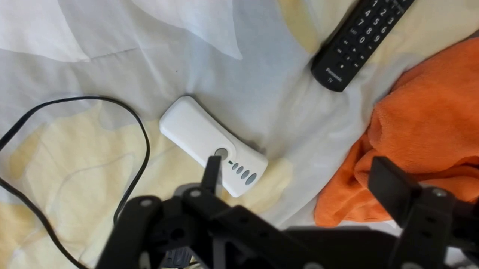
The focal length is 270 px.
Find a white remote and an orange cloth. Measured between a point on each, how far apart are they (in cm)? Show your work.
White remote: pixel (197, 128), depth ≈ 28.2 cm
Orange cloth: pixel (430, 123), depth ≈ 30.5 cm
Offset across the image ≈ 25.5 cm
Depth offset = 30.5 − 28.2 = 2.3 cm
Total distance = √(offset across the image² + depth offset²) = √(25.5² + 2.3²) = 25.6 cm
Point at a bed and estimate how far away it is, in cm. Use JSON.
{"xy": [273, 93], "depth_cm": 30.1}
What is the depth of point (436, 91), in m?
0.30
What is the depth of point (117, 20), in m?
0.23
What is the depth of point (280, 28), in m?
0.27
